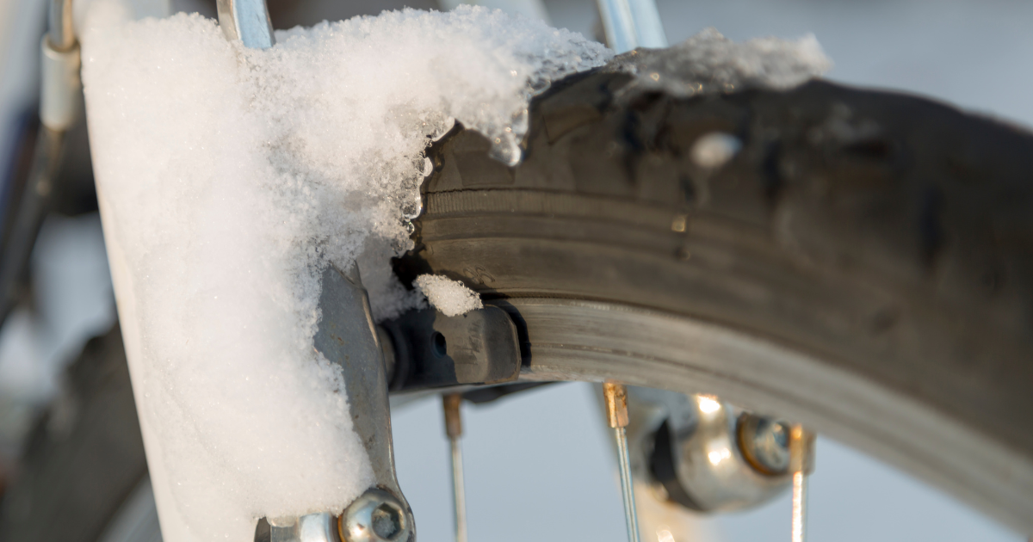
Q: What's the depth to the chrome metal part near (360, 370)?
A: 22.5 cm from the camera.
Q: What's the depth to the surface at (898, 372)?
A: 17.3 cm from the camera.
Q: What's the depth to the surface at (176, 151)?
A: 23.6 cm from the camera.
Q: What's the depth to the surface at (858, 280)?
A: 17.2 cm from the camera.
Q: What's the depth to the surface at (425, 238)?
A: 23.6 cm from the camera.
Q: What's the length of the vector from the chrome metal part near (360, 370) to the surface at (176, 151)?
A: About 6.6 cm.
